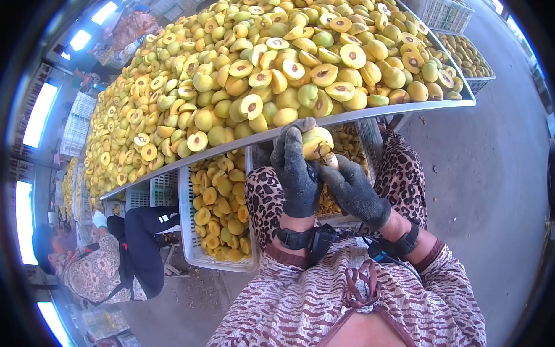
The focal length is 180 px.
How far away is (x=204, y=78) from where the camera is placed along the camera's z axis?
439mm

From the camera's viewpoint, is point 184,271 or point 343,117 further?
point 184,271

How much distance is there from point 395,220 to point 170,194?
112.2 cm

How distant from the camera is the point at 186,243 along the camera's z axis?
2.219 feet

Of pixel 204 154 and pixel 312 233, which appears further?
pixel 204 154

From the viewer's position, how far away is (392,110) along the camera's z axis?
35.4 cm

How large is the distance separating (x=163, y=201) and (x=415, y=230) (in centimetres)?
109.2

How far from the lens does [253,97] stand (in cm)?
40.6

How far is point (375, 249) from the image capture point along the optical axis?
263 mm

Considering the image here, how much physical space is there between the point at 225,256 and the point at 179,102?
607 mm

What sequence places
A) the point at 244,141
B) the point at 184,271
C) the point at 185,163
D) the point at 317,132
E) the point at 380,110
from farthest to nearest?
the point at 184,271
the point at 185,163
the point at 244,141
the point at 380,110
the point at 317,132

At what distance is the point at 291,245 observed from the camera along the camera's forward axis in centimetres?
29.2

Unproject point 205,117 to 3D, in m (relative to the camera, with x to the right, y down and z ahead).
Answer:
(-0.200, -0.157, 0.461)

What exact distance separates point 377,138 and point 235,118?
446 mm

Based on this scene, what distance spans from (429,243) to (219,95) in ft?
1.979

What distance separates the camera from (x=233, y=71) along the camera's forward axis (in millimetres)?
416

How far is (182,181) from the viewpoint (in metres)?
0.728

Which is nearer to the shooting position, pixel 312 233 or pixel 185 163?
pixel 312 233

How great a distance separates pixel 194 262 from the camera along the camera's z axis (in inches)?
25.70

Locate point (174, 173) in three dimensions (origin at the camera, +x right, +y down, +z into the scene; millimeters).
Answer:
(-630, -3, 986)

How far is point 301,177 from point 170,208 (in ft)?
2.762

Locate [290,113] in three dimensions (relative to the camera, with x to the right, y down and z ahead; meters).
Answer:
(0.031, -0.146, 0.426)

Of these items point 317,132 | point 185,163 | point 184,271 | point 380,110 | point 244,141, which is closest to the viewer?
point 317,132
